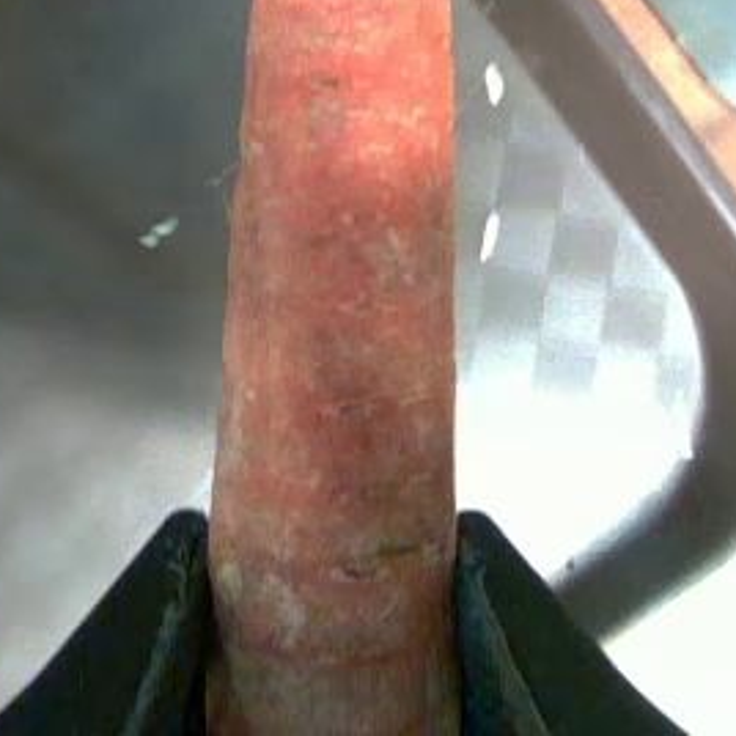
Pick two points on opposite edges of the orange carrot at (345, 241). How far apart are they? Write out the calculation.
Actual span ≈ 2.2 cm
Opposite edges: (232, 241), (451, 241)
Apparent span = 451 − 232 = 219 px
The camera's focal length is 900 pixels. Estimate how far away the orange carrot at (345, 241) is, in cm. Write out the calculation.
Depth = focal length × actual span / apparent span = 900 × 2.2 / 219 = 9.0 cm
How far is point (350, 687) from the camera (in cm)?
7.4
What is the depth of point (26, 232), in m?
0.179
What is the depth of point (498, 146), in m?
0.177
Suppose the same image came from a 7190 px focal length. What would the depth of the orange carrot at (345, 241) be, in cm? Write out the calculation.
Depth = focal length × actual span / apparent span = 7190 × 2.2 / 219 = 72.2 cm
